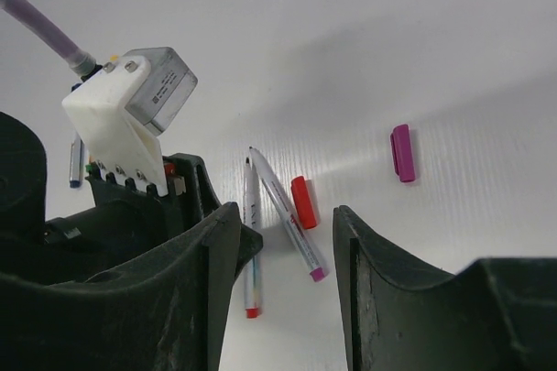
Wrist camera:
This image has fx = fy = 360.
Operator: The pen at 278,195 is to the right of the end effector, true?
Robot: no
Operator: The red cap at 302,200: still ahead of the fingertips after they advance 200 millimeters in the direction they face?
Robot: no
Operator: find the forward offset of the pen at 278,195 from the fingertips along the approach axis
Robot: around 94 millimeters
